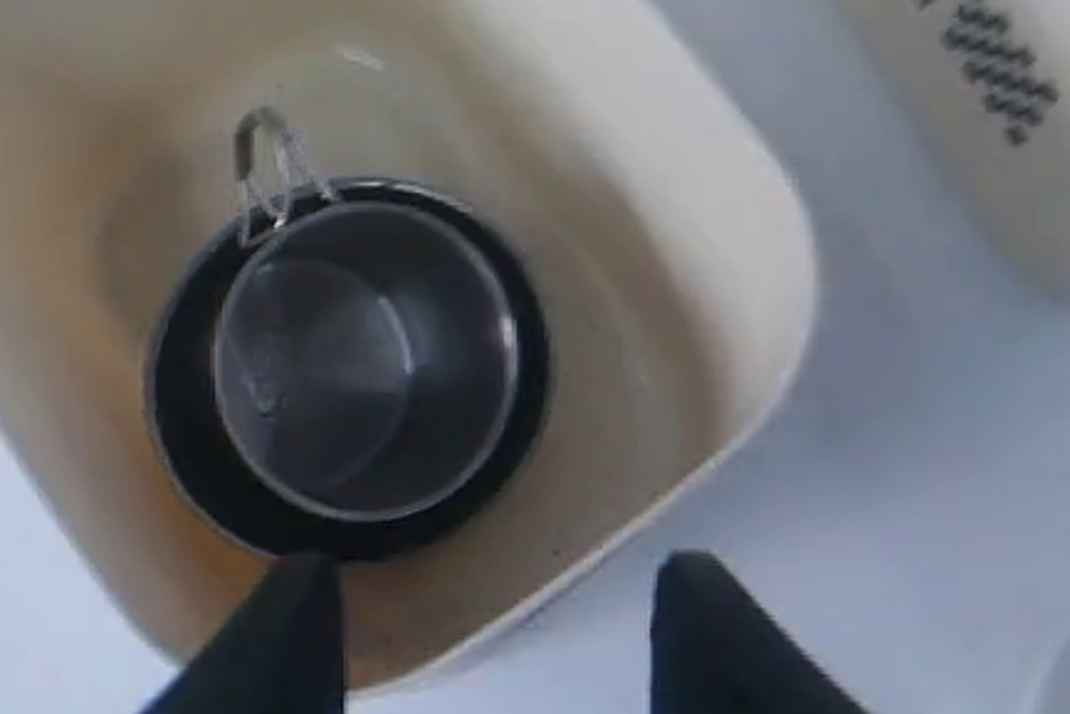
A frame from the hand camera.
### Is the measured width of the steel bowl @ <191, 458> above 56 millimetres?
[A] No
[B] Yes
B

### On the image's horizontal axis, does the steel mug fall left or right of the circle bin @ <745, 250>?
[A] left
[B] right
A

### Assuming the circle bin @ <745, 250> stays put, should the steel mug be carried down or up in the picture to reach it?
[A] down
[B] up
B

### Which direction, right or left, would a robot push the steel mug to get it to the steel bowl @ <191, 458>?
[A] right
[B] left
B

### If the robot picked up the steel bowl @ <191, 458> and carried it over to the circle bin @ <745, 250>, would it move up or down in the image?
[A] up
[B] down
A

